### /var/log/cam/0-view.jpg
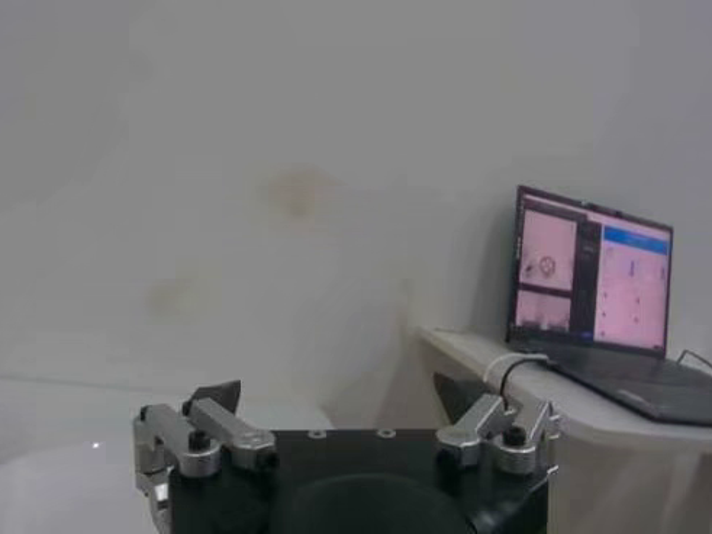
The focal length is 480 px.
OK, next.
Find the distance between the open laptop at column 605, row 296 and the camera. 33.3 in
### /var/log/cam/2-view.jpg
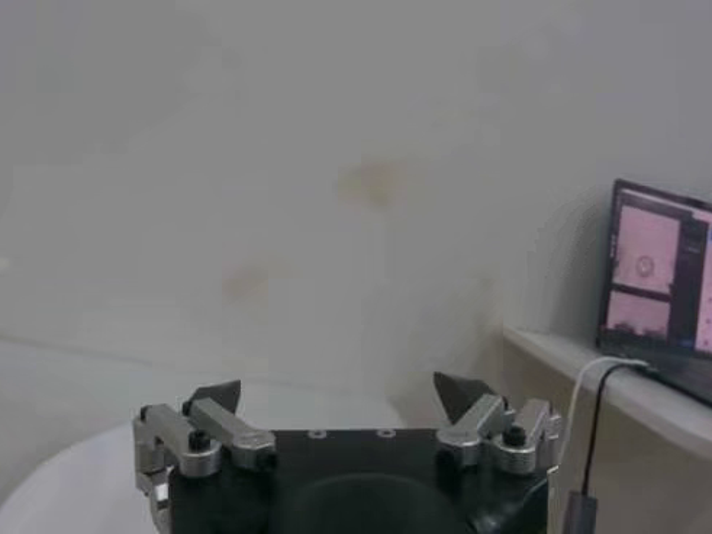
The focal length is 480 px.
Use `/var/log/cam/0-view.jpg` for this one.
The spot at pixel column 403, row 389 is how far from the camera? 32.3 in
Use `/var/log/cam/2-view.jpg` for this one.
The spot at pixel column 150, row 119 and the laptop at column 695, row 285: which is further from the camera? the laptop at column 695, row 285
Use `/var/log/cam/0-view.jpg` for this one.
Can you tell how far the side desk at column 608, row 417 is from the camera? 20.3 in
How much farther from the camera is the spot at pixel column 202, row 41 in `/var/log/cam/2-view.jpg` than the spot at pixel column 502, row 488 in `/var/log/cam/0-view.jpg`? 18.4 in
